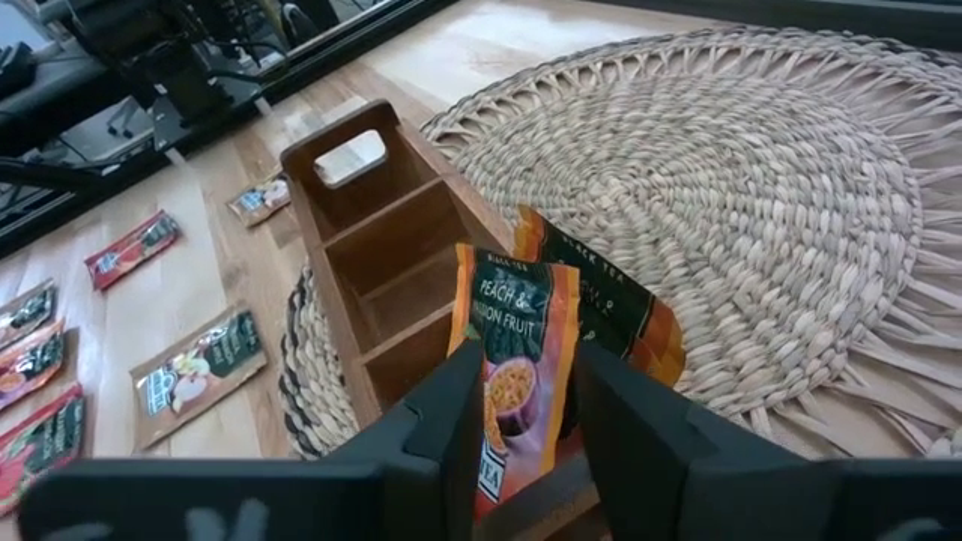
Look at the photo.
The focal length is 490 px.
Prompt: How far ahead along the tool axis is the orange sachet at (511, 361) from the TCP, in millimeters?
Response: 14 mm.

